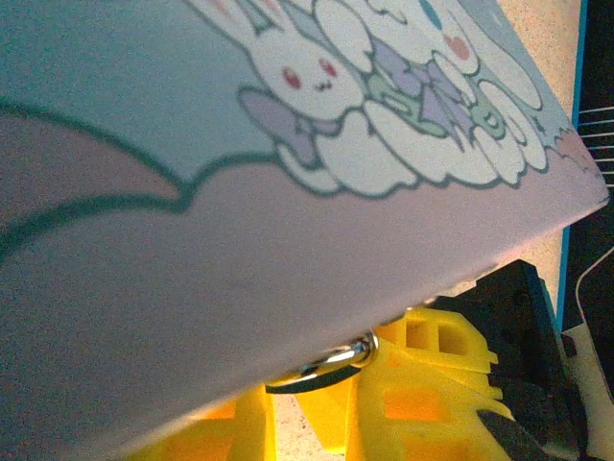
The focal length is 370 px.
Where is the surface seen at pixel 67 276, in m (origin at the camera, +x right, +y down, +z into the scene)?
(-0.022, 0.004, 0.033)

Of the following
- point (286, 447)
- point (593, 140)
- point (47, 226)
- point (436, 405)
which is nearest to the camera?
point (47, 226)

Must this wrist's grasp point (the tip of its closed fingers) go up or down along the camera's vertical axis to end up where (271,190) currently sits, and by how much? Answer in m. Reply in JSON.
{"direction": "up", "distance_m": 0.039}

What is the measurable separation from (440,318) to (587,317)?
47 millimetres

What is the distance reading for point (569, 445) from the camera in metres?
0.117

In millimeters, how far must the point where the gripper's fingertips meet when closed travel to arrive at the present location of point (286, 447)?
132

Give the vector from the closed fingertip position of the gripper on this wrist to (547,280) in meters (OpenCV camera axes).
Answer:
(0.311, 0.032, 0.388)

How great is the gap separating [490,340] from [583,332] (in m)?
0.036

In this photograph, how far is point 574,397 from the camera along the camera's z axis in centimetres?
12.6

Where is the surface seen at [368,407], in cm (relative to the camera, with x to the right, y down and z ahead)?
(1.1, 3.3, 6.9)

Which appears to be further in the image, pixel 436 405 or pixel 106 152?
pixel 436 405

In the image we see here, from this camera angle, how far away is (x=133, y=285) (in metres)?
0.036

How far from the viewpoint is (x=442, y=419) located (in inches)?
2.75

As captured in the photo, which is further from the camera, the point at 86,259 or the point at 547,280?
the point at 547,280

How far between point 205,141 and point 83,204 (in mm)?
14

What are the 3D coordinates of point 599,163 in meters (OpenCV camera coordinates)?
(0.428, -0.097, 0.541)

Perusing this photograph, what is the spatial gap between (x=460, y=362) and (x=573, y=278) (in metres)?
0.564

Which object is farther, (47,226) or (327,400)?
(327,400)

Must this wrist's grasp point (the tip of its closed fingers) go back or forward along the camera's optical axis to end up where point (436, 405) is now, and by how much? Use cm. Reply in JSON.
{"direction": "back", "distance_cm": 2.2}

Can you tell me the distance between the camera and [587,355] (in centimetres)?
13.2

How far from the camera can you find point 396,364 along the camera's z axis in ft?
0.262

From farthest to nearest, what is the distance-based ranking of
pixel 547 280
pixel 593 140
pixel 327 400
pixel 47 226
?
pixel 593 140 → pixel 547 280 → pixel 327 400 → pixel 47 226

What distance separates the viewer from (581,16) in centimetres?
52.3

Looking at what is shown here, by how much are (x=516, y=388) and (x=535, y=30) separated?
42.7 centimetres

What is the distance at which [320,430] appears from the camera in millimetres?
121

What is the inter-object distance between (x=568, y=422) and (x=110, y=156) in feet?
0.487

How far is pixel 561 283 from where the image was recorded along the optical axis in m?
0.534
